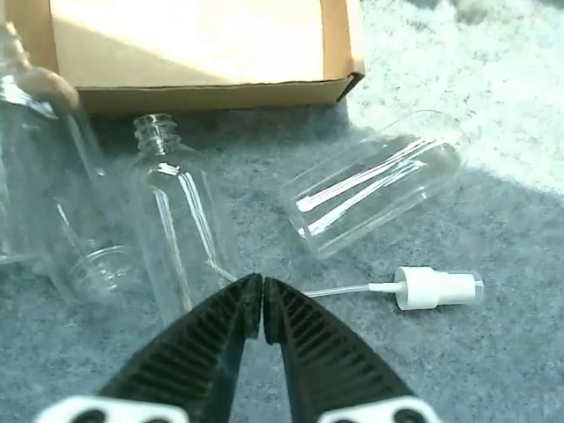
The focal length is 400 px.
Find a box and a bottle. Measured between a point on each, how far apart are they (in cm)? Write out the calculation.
Box: pixel (136, 56), depth: about 21.0 cm
Bottle: pixel (185, 237), depth: about 20.9 cm
Gap across the image: about 9.9 cm
Depth gap = 21.0 - 20.9 = 0.1 cm
Total distance = sqrt(gap across the image^2 + depth gap^2) = sqrt(9.9^2 + 0.1^2) = 9.9 cm
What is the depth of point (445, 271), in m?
0.23
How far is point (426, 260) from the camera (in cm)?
22.4
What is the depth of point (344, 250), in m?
0.22
